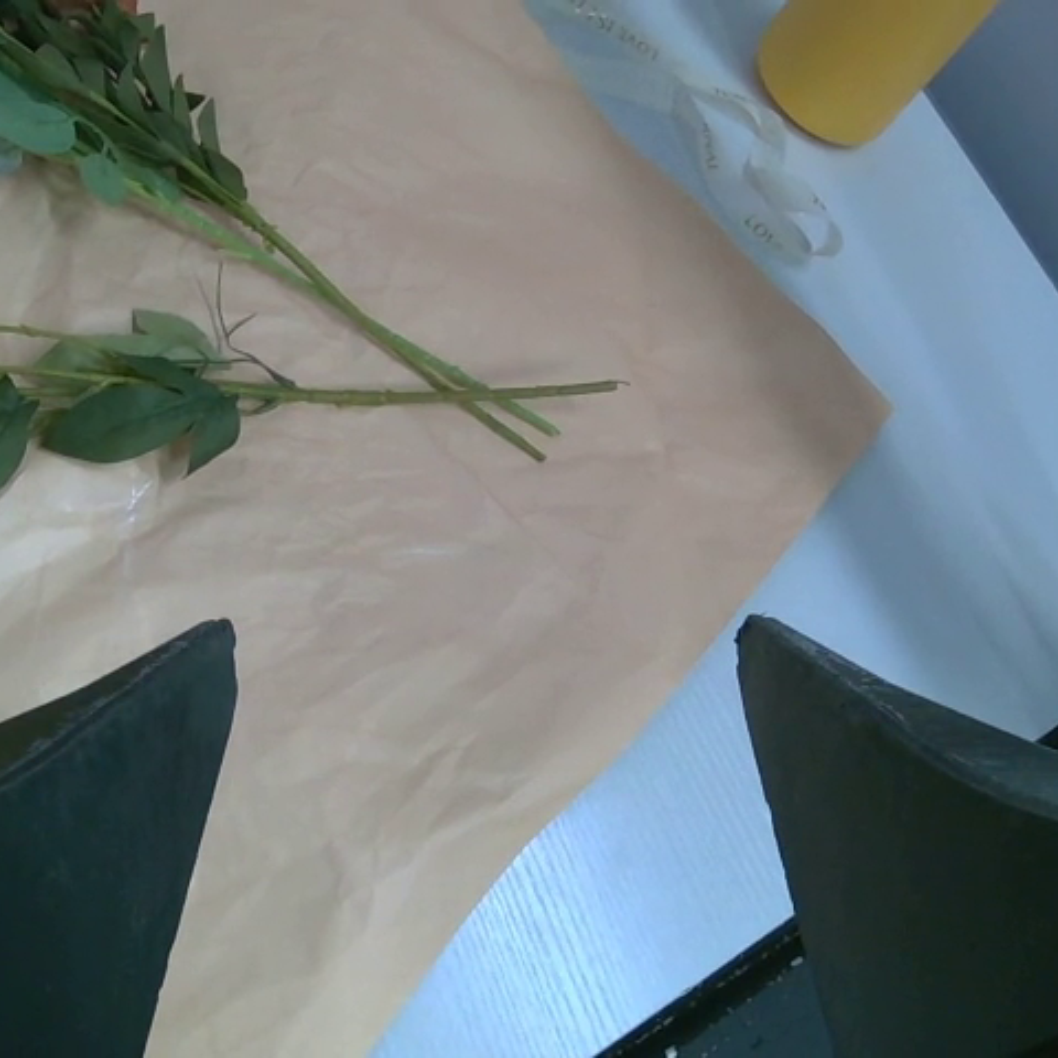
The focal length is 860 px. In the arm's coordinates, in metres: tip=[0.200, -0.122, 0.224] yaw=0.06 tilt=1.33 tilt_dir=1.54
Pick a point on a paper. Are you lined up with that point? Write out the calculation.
Paper: pixel (468, 618)
Going straight down, the gripper lands at: (296, 803)
Offset right in the image ≈ 0.070 m
Offset up in the image ≈ 0.085 m
Image right, in the arm's axes = (cos(yaw), sin(yaw)) = (cos(0.06), sin(0.06)) = (0.998, 0.060)
Image up, in the arm's axes = (-sin(yaw), cos(yaw)) = (-0.060, 0.998)
Move = offset right × image right + offset up × image up = 0.070 × (0.998, 0.060) + 0.085 × (-0.060, 0.998) = (0.065, 0.089) m
New position = tip + move = (0.200, -0.122) + (0.065, 0.089) = (0.265, -0.033) m
Length of the move = √(0.065² + 0.089²) = 0.110 m
Lined up (within 0.02 m)? 0.110 ≥ 0.02, so no
